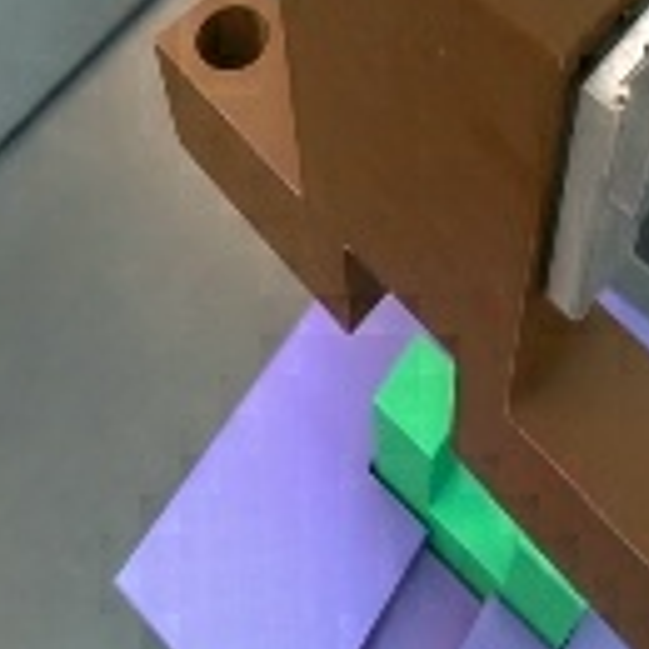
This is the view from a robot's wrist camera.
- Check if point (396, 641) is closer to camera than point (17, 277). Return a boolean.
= true
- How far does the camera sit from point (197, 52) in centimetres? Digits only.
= 20.6
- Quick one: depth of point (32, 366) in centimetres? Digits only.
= 45.3
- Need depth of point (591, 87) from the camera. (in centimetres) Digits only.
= 9.9
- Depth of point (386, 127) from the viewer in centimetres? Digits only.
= 13.4
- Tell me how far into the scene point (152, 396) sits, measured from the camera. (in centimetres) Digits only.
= 44.0
